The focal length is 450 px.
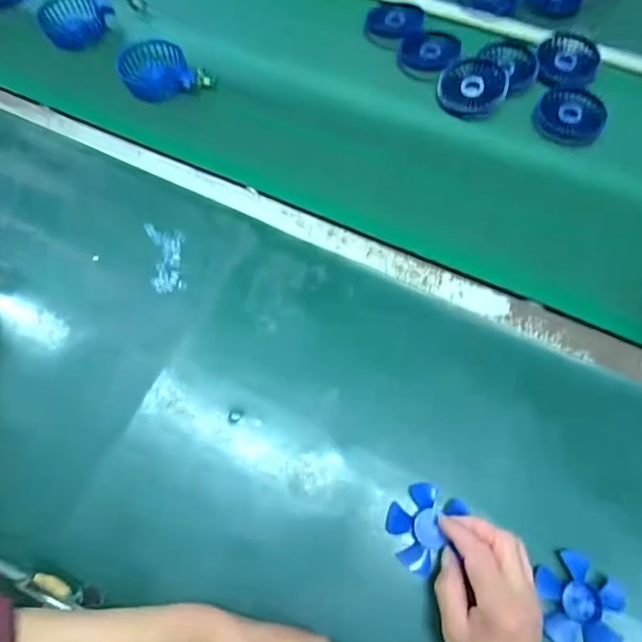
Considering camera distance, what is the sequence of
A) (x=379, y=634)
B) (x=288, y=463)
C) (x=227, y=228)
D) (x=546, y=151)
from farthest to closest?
(x=546, y=151), (x=227, y=228), (x=288, y=463), (x=379, y=634)

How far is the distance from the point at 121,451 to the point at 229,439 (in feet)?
0.347

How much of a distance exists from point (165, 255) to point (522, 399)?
0.406m

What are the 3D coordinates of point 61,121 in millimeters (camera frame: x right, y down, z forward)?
(-342, -262, 588)

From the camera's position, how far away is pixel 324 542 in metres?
0.387

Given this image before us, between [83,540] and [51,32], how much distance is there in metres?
0.678

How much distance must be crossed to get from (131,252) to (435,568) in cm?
43.7

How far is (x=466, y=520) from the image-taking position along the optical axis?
1.238 ft

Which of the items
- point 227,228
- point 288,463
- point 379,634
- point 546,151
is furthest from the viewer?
point 546,151

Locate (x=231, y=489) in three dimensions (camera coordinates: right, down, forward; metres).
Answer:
(-0.081, 0.152, 0.402)

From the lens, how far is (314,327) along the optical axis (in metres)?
0.468

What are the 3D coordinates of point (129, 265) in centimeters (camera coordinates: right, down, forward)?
(-21.2, -6.2, 49.3)

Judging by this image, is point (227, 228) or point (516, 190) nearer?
point (227, 228)

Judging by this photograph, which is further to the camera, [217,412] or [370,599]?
[217,412]

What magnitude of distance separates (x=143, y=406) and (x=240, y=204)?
25.5cm

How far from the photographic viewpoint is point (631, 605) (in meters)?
0.379

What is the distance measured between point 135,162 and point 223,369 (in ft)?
0.972

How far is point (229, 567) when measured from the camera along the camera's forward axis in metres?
0.375

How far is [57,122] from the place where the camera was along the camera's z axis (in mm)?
584

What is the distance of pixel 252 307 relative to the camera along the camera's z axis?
0.481 meters

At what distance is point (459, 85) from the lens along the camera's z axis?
0.604m

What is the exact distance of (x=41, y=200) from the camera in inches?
20.91
